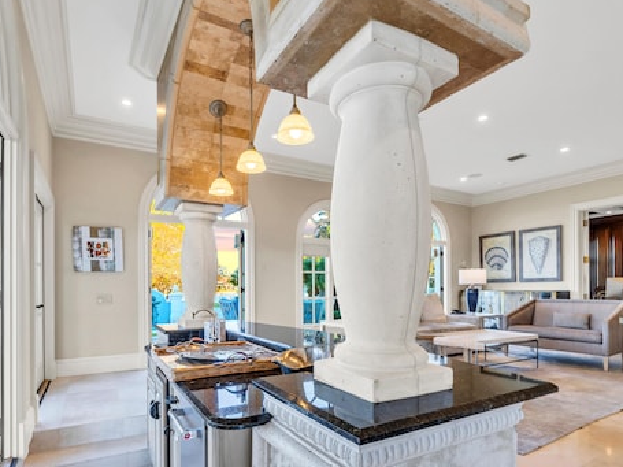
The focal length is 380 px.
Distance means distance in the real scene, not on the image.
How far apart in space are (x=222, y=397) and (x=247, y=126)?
240 cm

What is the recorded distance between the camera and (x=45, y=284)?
3.99m

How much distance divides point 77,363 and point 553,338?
20.3 feet

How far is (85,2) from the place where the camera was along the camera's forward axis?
275 centimetres

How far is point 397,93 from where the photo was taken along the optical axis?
964 mm

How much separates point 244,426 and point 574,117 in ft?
17.2

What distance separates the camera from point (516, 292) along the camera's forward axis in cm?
769

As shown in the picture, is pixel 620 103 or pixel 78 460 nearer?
pixel 78 460

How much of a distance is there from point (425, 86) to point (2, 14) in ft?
7.72

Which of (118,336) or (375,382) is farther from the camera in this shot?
(118,336)

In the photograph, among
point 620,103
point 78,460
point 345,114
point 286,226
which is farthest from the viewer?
point 286,226

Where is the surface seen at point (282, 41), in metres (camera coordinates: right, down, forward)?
(-0.08, -0.49, 1.03)

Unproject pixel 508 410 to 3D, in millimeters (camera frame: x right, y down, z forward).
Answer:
(546, 495, 1037)

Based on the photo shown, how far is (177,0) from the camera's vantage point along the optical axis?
2671 mm

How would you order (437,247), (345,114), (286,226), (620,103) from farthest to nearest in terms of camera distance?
1. (437,247)
2. (286,226)
3. (620,103)
4. (345,114)

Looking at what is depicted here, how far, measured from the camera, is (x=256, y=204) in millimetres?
5700

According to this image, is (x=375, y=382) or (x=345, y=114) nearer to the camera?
(x=375, y=382)

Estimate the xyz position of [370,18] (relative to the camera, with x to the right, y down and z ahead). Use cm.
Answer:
(13, -48, 93)

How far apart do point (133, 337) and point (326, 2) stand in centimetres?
461

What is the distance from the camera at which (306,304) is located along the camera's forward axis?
242 inches

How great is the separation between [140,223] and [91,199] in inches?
23.7

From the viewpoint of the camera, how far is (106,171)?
182 inches

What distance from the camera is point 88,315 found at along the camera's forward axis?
14.1 feet
